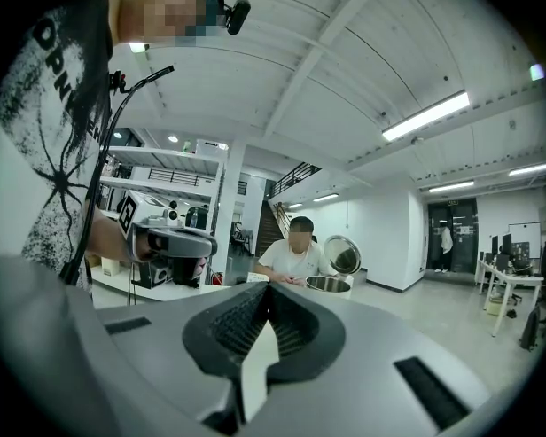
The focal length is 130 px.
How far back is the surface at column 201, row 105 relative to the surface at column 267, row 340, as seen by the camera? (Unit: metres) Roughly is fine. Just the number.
1.3
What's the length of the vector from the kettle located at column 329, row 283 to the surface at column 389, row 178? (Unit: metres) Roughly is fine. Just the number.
4.0
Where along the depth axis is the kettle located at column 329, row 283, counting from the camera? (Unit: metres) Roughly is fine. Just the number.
0.4
